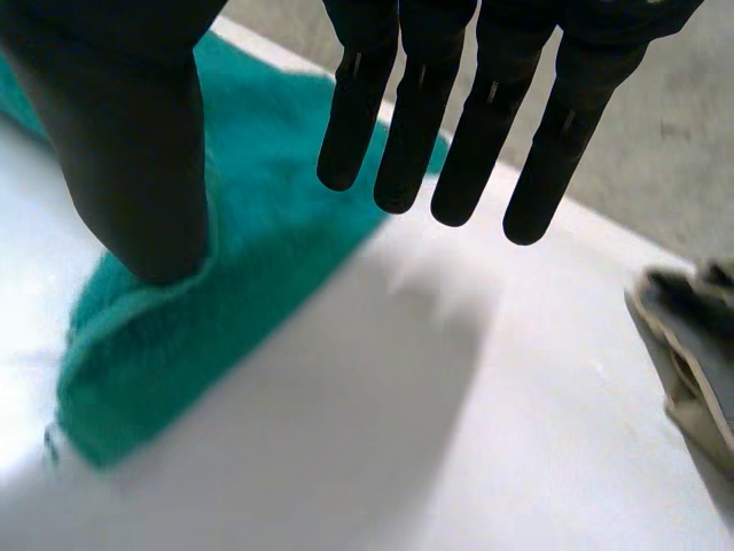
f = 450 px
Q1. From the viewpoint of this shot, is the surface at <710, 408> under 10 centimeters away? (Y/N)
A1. N.

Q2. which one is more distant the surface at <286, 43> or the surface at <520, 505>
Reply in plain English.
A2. The surface at <286, 43> is farther.

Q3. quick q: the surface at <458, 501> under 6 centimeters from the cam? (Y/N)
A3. N.

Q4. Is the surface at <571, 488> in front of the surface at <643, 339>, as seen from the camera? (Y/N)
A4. Y.

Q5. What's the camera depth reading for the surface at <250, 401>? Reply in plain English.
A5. 12.9 centimeters.

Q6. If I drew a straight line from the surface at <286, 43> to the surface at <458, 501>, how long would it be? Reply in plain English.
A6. The distance is about 60.6 centimeters.

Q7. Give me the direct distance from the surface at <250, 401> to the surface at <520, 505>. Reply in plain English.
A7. It comes to 8.7 centimeters.

